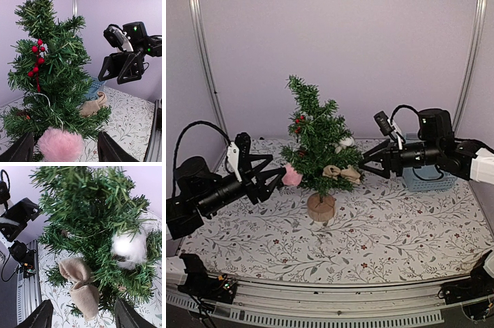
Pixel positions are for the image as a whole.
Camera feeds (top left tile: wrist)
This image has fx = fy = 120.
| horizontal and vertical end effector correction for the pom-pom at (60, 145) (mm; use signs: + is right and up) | (-6, -40) |
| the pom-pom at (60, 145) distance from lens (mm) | 126 |
